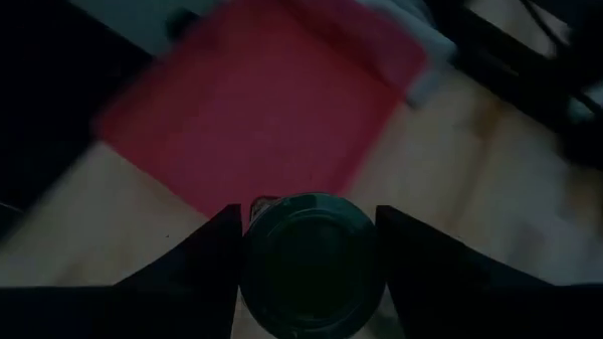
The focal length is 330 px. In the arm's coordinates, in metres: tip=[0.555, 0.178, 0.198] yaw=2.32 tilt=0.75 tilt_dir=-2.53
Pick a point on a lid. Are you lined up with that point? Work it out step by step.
Lid: at (307, 243)
Where the gripper would land if it went straight down: (314, 218)
Offset right in the image: about -0.005 m
Offset up in the image: about -0.010 m
Image right, in the arm's axes = (cos(yaw), sin(yaw)) = (cos(2.32), sin(2.32)) = (-0.681, 0.732)
Image up, in the arm's axes = (-sin(yaw), cos(yaw)) = (-0.732, -0.681)
Move = offset right * image right + offset up * image up = -0.005 * (-0.681, 0.732) + (-0.010) * (-0.732, -0.681) = (0.011, 0.003) m
Goal = tip + move = (0.555, 0.178) + (0.011, 0.003) = (0.566, 0.181) m
Length of the move = sqrt(0.011^2 + 0.003^2) = 0.011 m
Lined up (within 0.02 m)? 0.011 < 0.02, so yes
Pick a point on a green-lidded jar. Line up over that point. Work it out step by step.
Green-lidded jar: at (307, 267)
Where the gripper would land if it went straight down: (314, 218)
Offset right in the image: about -0.006 m
Offset up in the image: about -0.016 m
Image right, in the arm's axes = (cos(yaw), sin(yaw)) = (cos(2.32), sin(2.32)) = (-0.681, 0.732)
Image up, in the arm's axes = (-sin(yaw), cos(yaw)) = (-0.732, -0.681)
Move = offset right * image right + offset up * image up = -0.006 * (-0.681, 0.732) + (-0.016) * (-0.732, -0.681) = (0.016, 0.007) m
Goal = tip + move = (0.555, 0.178) + (0.016, 0.007) = (0.571, 0.185) m
Length of the move = sqrt(0.016^2 + 0.007^2) = 0.017 m
Lined up to begin with (within 0.02 m)? 0.017 < 0.02, so yes
